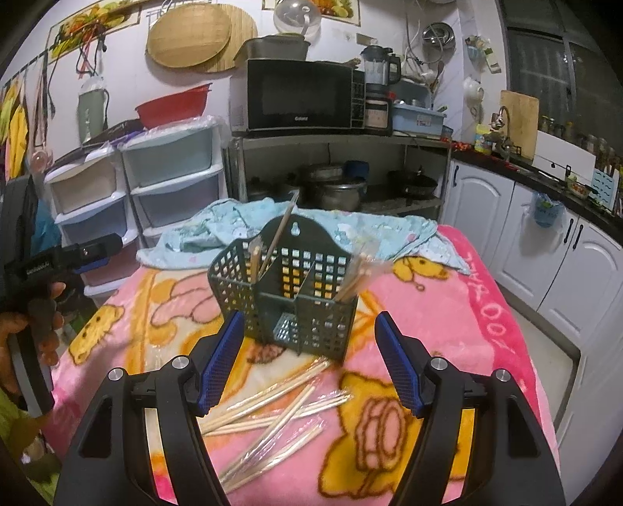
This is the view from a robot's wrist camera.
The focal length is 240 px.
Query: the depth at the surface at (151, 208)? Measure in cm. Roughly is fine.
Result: roughly 69 cm
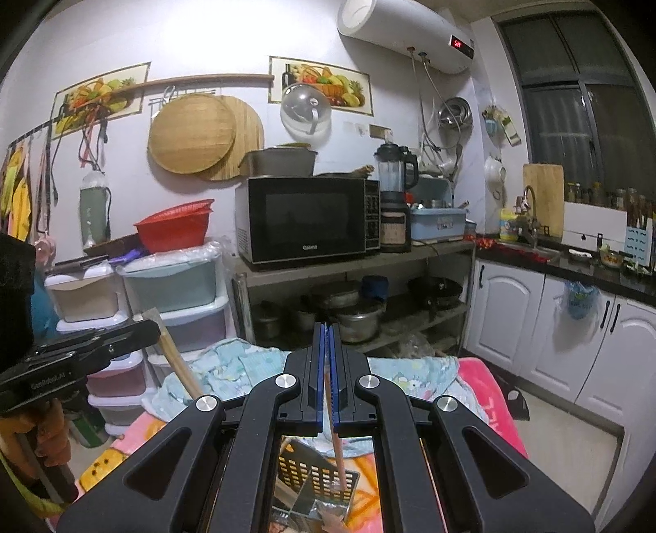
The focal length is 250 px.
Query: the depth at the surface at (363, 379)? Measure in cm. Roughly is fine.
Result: roughly 8 cm
